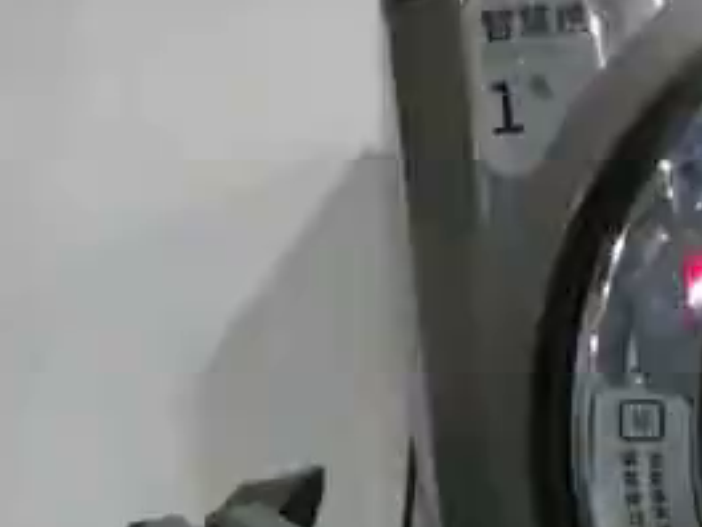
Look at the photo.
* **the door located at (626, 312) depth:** 0.484 metres.
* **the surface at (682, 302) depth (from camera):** 0.480 metres.
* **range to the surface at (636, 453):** 0.472 metres.
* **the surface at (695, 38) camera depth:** 0.519 metres.
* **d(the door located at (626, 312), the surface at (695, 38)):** 0.180 metres.
